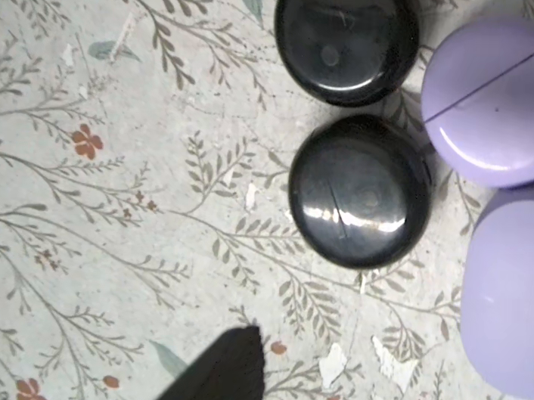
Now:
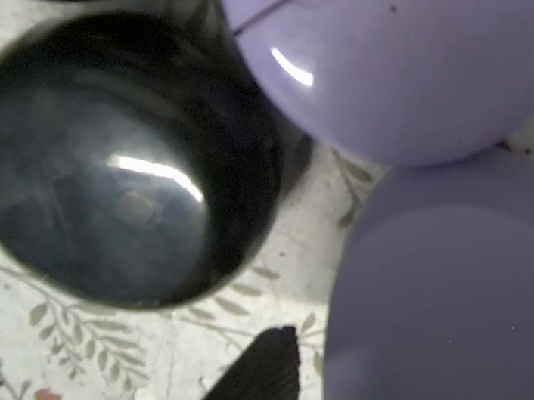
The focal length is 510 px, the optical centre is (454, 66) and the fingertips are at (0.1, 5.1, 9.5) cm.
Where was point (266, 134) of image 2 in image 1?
[427, 177]
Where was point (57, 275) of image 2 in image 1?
[327, 247]
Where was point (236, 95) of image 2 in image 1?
[414, 154]
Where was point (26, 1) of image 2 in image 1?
[319, 108]
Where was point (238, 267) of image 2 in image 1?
[409, 252]
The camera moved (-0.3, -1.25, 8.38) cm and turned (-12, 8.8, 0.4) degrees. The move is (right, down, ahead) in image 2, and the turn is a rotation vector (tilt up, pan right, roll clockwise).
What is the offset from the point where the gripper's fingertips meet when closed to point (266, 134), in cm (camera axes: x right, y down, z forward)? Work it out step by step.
Same point in image 1: (427, 177)
Lens distortion: small
With the camera's turn undone = (427, 177) rotated by (12, -8.8, -0.4) degrees = (349, 70)
Parallax in x = 349 - 266 = 83 px
Pixels from centre = 349 - 454 = -105 px
Depth = (focal length * move right - pixels from centre * move ahead) / parallax = (510 * (-0.3) - (-105) * 8.38) / 83 = (-153 - (-879.9)) / 83 = 726.9 / 83 = 8.8 cm
Right of the camera = (x - centre x) * depth / focal length = (266 - 454) * 8.8 / 510 = -3.2 cm
Down from the camera = (y - centre y) * depth / focal length = (134 - 66) * 8.8 / 510 = 1.2 cm
From the fingertips = (right, down, depth) - fingertips = (-3.2, 1.2, 8.8) - (0.1, 5.1, 9.5) = (-3.3, -3.9, -0.7) cm
Would closing now pinch that exact spot? no
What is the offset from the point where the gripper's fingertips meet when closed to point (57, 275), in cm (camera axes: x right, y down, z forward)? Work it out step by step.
Same point in image 1: (327, 247)
Lens distortion: small
With the camera's turn undone = (327, 247) rotated by (12, -8.8, -0.4) degrees = (250, 140)
Parallax in x = 250 - 57 = 193 px
Pixels from centre = 250 - 454 = -204 px
Depth = (focal length * move right - pixels from centre * move ahead) / parallax = (510 * (-0.3) - (-204) * 8.38) / 193 = (-153 - (-1709.52)) / 193 = 1556.52 / 193 = 8.1 cm
Right of the camera ~ -6.3 cm
Down from the camera ~ 3.1 cm
From the fingertips = (right, down, depth) - fingertips = (-6.3, 3.1, 8.1) - (0.1, 5.1, 9.5) = (-6.4, -2.0, -1.4) cm
Would closing now pinch that exact spot? no
